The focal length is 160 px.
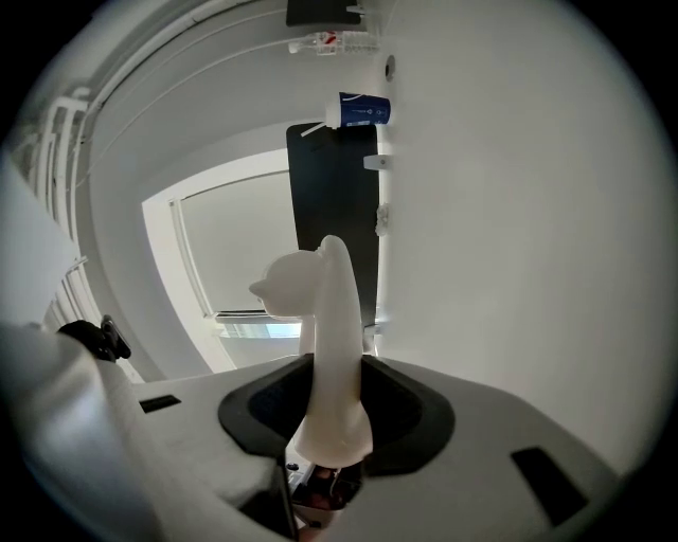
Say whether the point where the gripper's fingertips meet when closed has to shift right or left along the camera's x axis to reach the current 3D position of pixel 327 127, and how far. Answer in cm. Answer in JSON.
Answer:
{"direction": "left", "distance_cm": 2.5}

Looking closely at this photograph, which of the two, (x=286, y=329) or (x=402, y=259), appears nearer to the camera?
(x=402, y=259)

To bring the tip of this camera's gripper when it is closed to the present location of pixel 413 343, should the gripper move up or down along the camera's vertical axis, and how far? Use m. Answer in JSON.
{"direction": "down", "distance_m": 0.097}

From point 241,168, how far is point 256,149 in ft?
0.476

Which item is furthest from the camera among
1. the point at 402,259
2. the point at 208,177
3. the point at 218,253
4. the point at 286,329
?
the point at 286,329

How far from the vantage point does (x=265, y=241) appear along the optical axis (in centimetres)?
69.3

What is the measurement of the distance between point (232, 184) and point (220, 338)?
34.47 inches

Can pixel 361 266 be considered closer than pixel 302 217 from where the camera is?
No

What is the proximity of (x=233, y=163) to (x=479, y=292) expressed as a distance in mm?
702

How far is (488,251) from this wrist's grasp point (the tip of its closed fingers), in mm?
171

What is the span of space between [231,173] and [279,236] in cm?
33.7

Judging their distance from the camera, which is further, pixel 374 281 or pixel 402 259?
pixel 374 281

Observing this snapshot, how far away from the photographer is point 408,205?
287 mm

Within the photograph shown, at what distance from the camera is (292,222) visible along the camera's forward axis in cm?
67.2

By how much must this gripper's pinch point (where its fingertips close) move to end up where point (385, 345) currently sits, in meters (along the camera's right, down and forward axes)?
(0.159, 0.196, 0.401)

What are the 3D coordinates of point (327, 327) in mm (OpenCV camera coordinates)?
(-9, 37, 105)

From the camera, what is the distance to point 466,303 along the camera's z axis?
0.159 m

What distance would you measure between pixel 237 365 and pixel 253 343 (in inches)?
12.23

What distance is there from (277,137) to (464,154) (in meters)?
0.508

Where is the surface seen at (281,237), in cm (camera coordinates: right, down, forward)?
(-26.9, -16.0, 69.1)

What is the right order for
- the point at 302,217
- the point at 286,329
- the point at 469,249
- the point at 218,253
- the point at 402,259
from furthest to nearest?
the point at 286,329 > the point at 218,253 > the point at 302,217 > the point at 402,259 > the point at 469,249

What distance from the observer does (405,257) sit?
32.8 centimetres

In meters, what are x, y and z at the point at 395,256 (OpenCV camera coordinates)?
(0.136, -0.040, 0.383)

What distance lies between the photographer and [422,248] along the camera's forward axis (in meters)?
0.257

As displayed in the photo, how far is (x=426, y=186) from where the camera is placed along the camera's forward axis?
216mm

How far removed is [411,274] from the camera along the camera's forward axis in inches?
12.03

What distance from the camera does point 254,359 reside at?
2.873 ft
